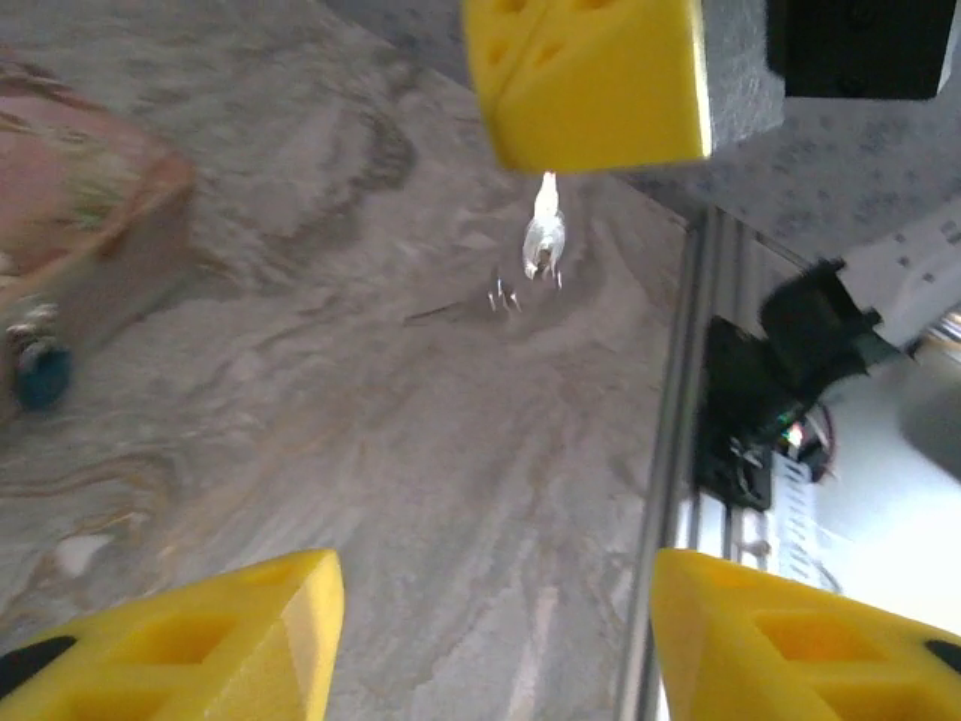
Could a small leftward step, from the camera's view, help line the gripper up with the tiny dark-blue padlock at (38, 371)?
Yes.
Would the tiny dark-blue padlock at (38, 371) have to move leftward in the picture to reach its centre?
No.
